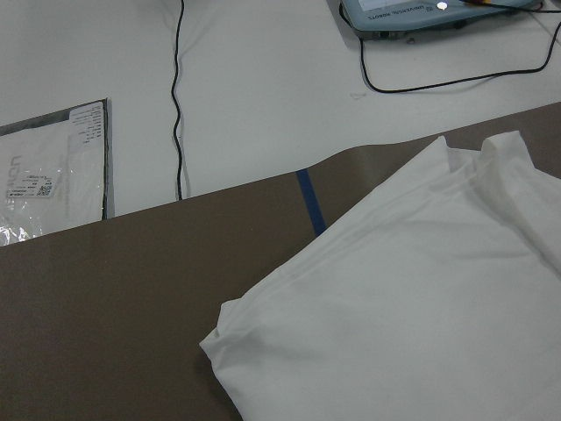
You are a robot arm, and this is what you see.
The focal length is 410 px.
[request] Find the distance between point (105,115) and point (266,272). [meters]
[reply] About 0.402m.
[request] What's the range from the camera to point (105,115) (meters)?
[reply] About 0.585m.
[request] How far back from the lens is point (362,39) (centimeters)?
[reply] About 60.7cm.
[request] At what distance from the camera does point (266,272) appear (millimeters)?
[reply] About 322mm.
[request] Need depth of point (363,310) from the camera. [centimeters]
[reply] About 29.5cm.
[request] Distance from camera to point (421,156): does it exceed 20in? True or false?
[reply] False.
